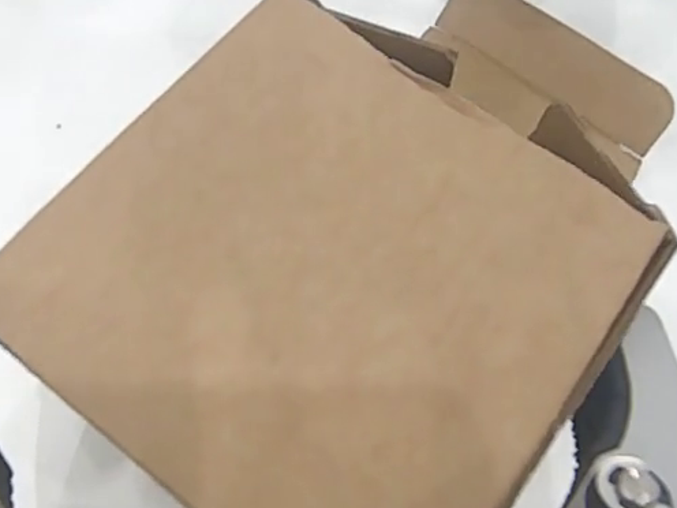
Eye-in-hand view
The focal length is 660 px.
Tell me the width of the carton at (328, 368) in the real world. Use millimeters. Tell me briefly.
Just about 82 mm.
